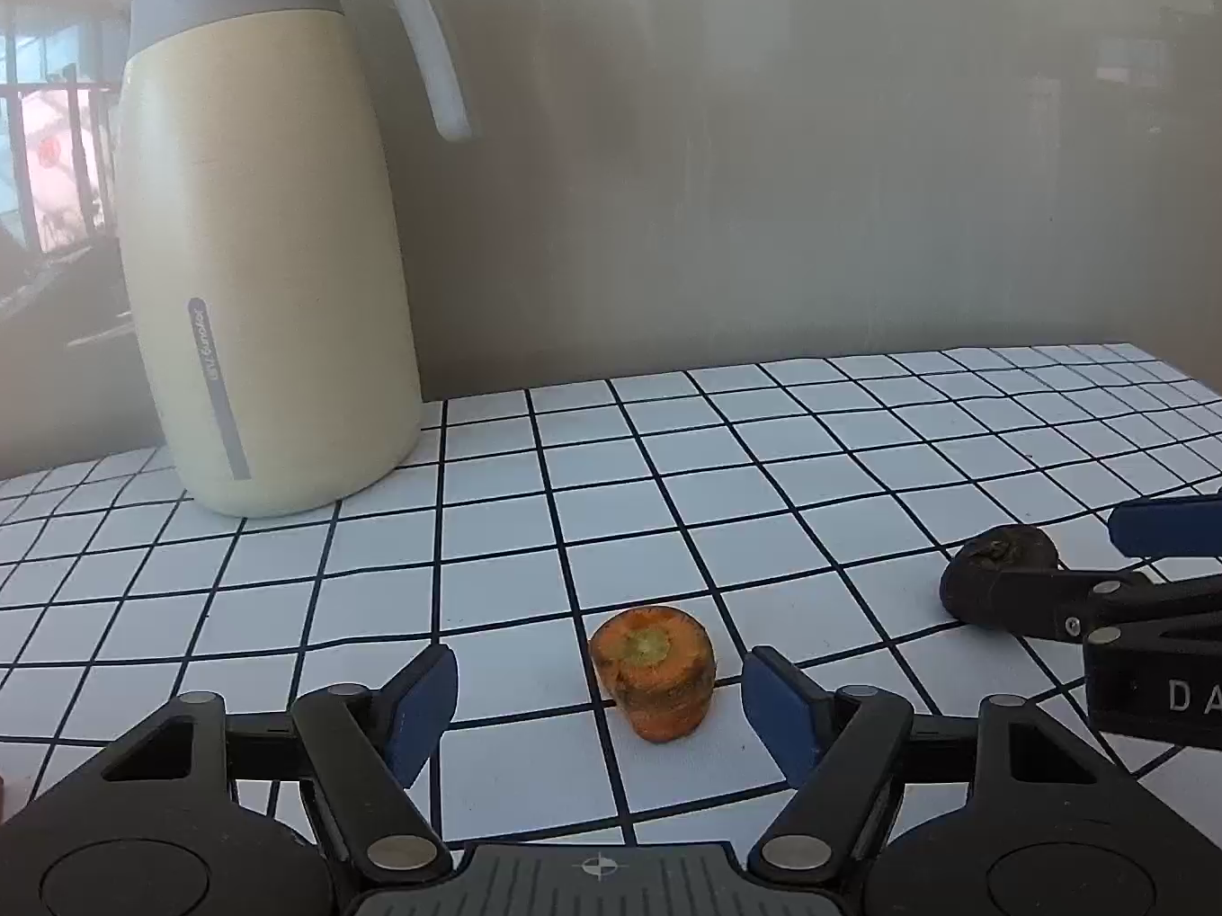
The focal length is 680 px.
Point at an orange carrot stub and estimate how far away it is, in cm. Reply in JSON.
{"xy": [657, 683], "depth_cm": 16.3}
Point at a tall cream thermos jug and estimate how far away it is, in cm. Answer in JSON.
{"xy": [260, 236], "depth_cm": 21.9}
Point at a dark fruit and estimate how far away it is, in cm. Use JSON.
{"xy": [1002, 560], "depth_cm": 19.0}
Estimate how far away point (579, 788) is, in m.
0.160
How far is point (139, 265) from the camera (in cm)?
21.8
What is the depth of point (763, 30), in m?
0.321
